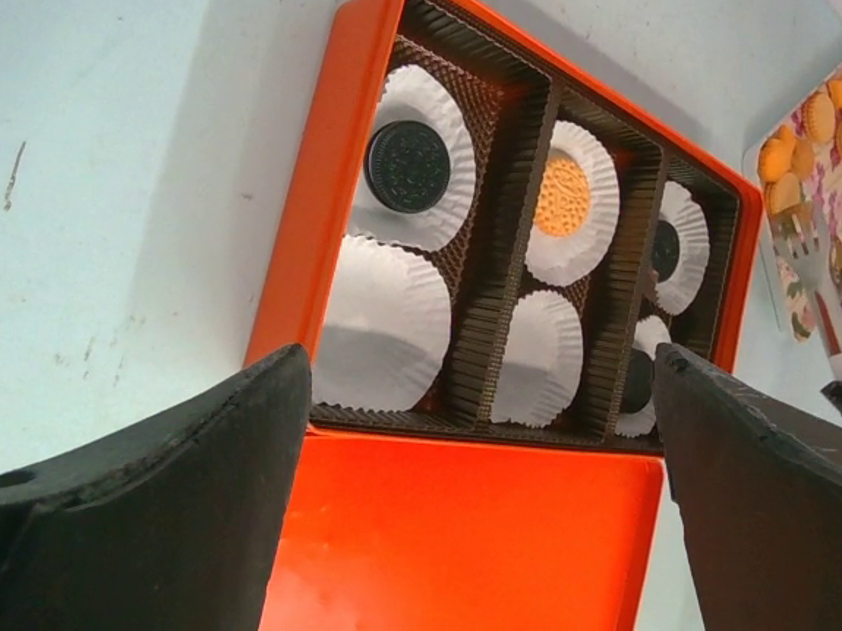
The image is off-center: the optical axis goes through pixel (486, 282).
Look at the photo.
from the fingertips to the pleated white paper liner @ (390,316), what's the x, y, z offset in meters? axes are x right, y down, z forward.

[-0.048, 0.000, 0.173]

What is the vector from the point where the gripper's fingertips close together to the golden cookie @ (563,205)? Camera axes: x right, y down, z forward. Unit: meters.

[0.048, -0.064, 0.235]

